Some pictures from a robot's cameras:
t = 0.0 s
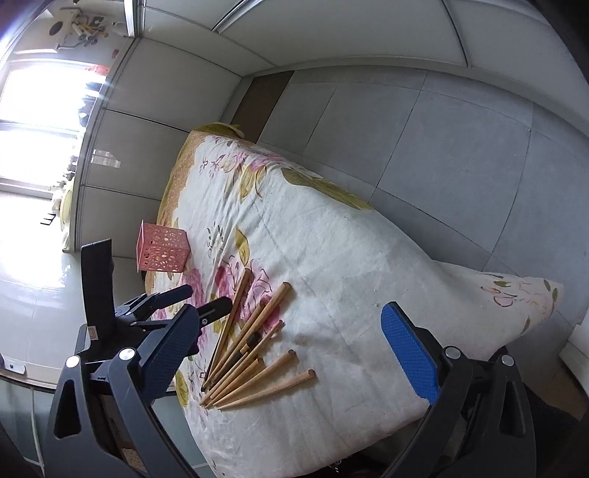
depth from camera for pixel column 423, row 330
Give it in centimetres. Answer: ~8.2 cm
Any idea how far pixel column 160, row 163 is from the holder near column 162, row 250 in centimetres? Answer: ~87.2 cm
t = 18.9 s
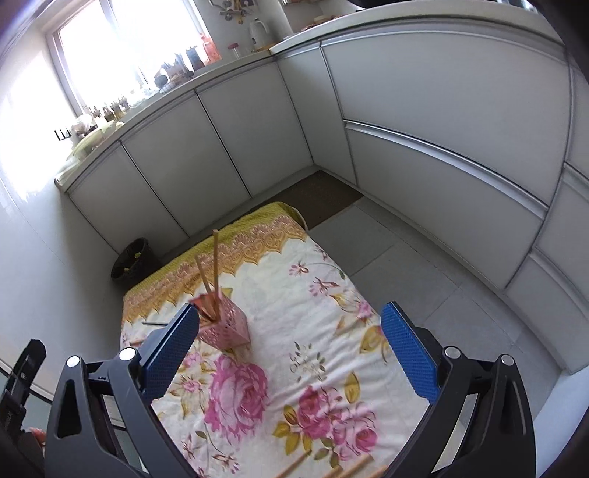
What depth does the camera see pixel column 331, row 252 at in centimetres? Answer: ~88.6 cm
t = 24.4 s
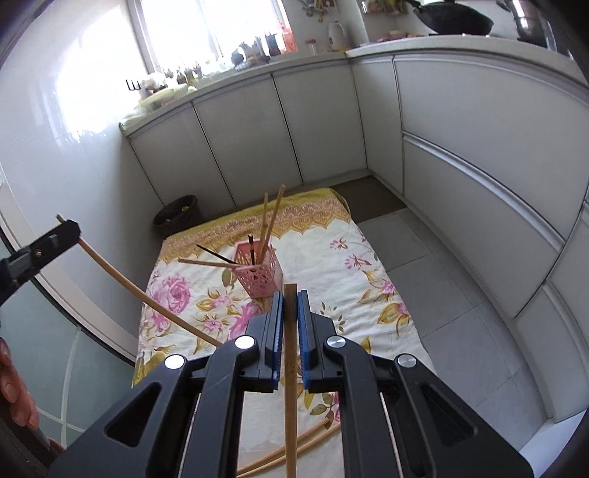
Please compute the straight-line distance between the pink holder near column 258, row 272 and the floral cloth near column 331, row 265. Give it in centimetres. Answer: ~16.5 cm
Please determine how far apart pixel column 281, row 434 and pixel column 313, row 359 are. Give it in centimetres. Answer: ~30.3 cm
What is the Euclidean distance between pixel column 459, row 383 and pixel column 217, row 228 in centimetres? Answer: ~88.3 cm
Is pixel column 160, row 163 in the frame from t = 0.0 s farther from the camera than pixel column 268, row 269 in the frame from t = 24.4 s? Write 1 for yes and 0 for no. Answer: 1
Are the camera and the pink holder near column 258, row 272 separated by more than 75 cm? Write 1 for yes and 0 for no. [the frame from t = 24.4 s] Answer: 0
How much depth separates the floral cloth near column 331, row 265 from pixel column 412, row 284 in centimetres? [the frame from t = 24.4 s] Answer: ~23.7 cm
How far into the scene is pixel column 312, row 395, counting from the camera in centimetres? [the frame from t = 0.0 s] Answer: ~16.5 cm
